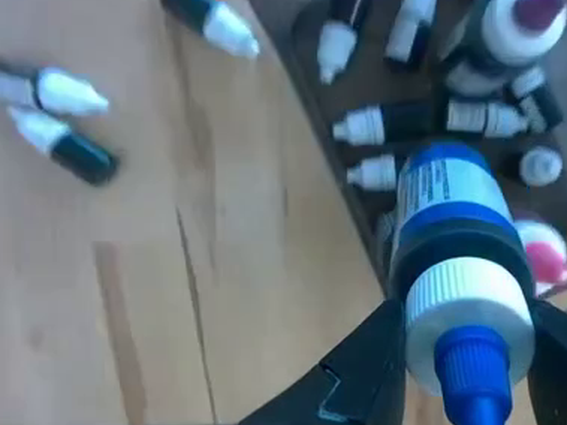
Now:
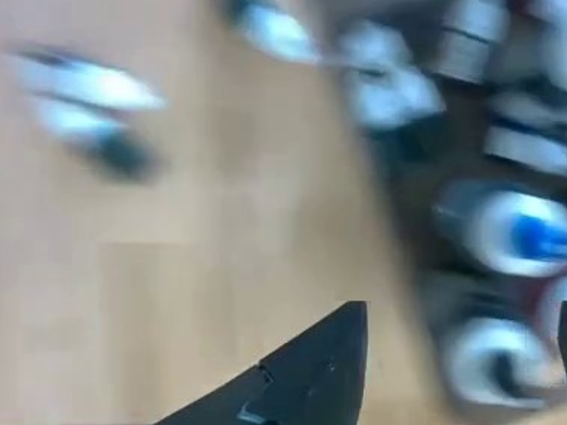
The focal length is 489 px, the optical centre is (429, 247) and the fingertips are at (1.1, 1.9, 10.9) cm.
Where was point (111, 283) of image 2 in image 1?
[92, 281]
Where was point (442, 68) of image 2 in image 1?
[388, 51]
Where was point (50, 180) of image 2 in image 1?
[25, 187]
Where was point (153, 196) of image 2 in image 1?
[121, 196]
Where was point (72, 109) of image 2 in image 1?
[38, 119]
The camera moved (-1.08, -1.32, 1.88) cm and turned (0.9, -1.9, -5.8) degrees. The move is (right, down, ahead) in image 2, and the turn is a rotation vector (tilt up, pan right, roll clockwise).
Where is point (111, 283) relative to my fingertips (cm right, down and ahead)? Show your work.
Same point in image 1: (92, 281)
Lens distortion: small
With the camera's turn undone = (92, 281) rotated by (-0.9, 1.9, 5.8) degrees = (113, 255)
Shift in y = 255 - 283 = -28 px
Pixels from centre = 255 - 247 = 8 px
Depth = (focal length * move down - pixels from centre * move ahead) / shift = (489 * (-1.32) - 8 * 1.88) / (-28) = (-645.48 - 15.04) / (-28) = -660.52 / (-28) = 23.6 cm
Right of the camera ≈ -15.5 cm
Down from the camera ≈ 1.7 cm
Offset = (right, down, depth) - fingertips = (-15.5, 1.7, 23.6) - (1.1, 1.9, 10.9) = (-16.6, -0.2, 12.7) cm
If I closed now, would that point be between the fingertips? no
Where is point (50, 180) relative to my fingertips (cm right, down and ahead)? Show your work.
Same point in image 1: (25, 187)
Lens distortion: small
With the camera's turn undone = (25, 187) rotated by (-0.9, 1.9, 5.8) degrees = (60, 158)
Shift in y = 158 - 180 = -22 px
Pixels from centre = 158 - 247 = -89 px
Depth = (focal length * move down - pixels from centre * move ahead) / shift = (489 * (-1.32) - (-89) * 1.88) / (-22) = (-645.48 - (-167.32)) / (-22) = -478.16 / (-22) = 21.7 cm
Right of the camera ≈ -17.1 cm
Down from the camera ≈ -3.0 cm
Offset = (right, down, depth) - fingertips = (-17.1, -3.0, 21.7) - (1.1, 1.9, 10.9) = (-18.2, -4.9, 10.8) cm
If I closed now, would that point be between the fingertips? no
